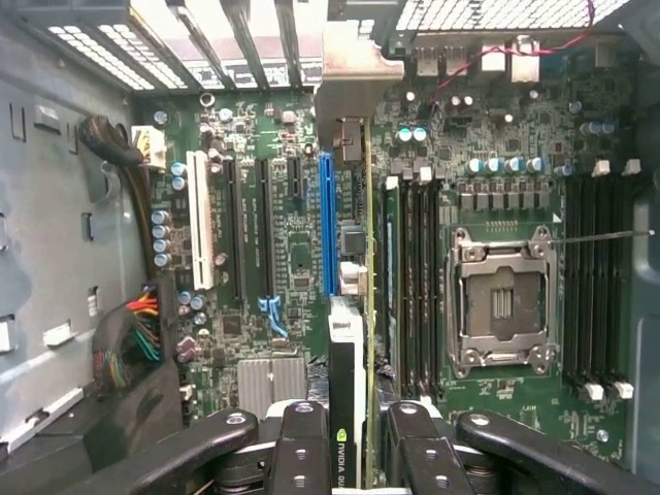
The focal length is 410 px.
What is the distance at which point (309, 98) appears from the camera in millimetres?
261

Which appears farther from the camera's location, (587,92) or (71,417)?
(587,92)

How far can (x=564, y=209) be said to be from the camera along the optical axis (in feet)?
0.890

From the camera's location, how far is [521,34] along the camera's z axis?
0.229m

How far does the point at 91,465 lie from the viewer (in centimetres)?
15.9

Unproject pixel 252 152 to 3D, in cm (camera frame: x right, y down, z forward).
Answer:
(-5.0, -6.5, 26.3)

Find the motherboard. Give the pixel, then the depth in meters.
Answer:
[259,259], 0.268 meters

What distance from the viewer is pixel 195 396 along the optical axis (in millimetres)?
275

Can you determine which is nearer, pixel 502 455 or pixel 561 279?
pixel 502 455

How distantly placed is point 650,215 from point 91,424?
339 millimetres

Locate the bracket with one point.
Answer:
(350, 72)

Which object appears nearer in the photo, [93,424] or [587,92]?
[93,424]

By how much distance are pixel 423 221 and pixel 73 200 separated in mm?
199

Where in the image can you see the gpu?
[350, 341]

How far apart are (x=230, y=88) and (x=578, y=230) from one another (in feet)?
0.808

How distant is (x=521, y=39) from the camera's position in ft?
0.761

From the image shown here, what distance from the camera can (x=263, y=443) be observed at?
9.6cm

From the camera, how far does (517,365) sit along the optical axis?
0.280m

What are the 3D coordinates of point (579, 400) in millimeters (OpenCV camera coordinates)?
(176, 105, 284)

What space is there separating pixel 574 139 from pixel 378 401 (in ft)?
0.784
